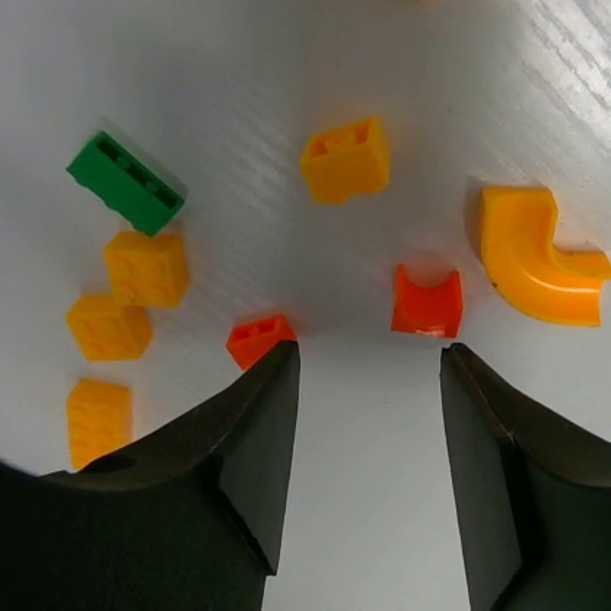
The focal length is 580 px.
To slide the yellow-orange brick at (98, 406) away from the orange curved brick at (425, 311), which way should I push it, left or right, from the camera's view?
Left

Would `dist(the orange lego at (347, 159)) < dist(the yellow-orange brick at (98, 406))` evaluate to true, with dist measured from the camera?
Yes

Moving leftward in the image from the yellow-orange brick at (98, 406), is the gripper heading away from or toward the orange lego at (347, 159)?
Away from

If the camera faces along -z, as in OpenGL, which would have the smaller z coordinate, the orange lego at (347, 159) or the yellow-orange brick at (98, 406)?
The yellow-orange brick

